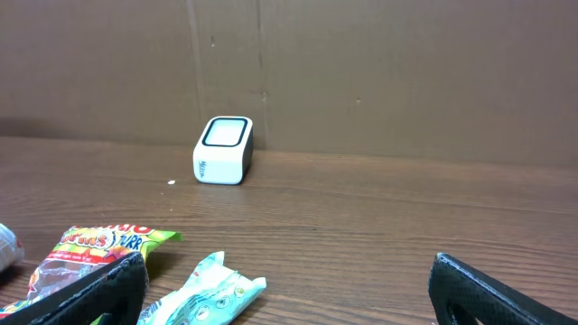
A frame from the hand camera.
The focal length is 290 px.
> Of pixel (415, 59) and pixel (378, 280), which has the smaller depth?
pixel (378, 280)
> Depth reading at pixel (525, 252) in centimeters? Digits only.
35.8
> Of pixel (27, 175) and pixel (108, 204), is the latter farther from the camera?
no
